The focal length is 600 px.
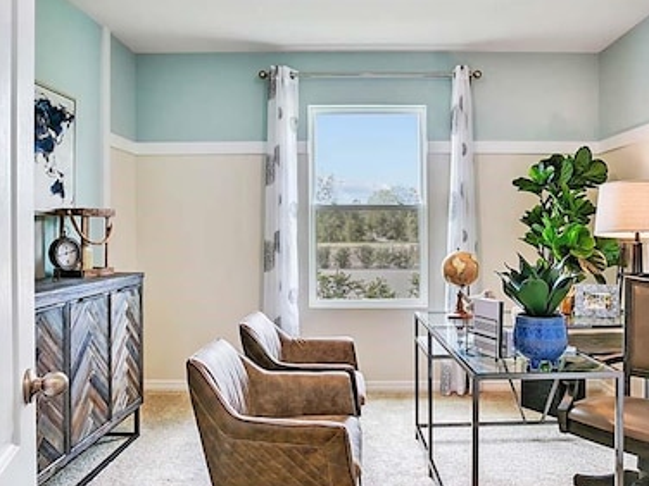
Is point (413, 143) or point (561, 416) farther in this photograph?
point (413, 143)

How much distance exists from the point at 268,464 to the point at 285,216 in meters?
2.57

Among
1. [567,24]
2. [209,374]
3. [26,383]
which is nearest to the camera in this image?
[26,383]

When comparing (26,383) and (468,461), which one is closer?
(26,383)

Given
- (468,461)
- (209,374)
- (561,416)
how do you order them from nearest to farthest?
(209,374), (561,416), (468,461)

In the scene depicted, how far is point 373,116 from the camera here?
4489mm

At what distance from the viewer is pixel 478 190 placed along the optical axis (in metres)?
4.43

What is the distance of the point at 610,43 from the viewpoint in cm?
413

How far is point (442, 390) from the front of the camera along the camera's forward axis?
14.1ft

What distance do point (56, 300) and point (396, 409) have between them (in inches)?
90.7

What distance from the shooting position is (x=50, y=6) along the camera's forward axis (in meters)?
3.30

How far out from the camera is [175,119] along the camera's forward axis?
4555 millimetres

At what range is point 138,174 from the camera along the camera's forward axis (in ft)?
15.0

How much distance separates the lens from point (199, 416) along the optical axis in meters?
2.02

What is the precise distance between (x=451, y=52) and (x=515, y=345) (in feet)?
9.22

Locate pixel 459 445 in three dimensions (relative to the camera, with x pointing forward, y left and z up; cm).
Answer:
(333, -76, -114)

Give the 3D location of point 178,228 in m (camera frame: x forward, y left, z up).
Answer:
(4.57, 1.09, 0.11)

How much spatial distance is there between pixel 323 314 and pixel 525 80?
2344 millimetres

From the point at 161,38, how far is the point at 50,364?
8.14 ft

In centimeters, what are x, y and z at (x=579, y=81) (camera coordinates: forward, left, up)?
(438, -193, 123)

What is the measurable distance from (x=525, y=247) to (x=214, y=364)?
2.99 metres

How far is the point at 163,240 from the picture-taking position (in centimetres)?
458

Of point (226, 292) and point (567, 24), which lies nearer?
point (567, 24)
